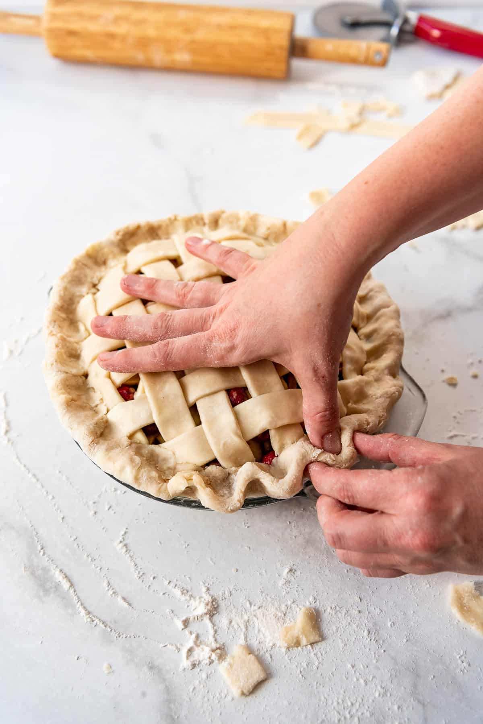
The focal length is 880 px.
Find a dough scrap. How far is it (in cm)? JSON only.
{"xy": [335, 121], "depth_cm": 84.8}
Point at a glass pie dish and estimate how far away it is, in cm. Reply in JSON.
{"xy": [395, 421], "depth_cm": 63.4}
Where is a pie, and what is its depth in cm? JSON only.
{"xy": [214, 402], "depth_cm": 55.5}
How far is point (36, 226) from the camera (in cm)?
76.7
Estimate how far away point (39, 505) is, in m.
0.610
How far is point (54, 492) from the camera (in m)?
0.615
